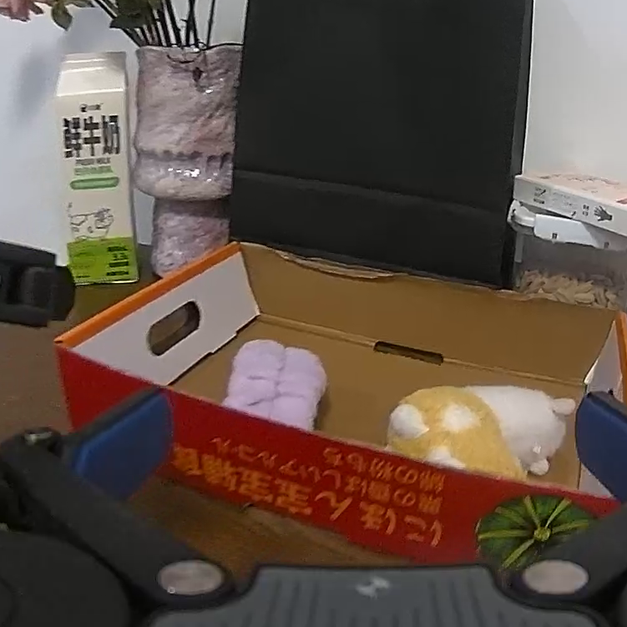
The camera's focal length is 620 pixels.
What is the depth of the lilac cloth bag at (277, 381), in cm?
38.0
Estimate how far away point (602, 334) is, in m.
0.451
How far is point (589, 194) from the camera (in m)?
0.465
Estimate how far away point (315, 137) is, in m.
0.527
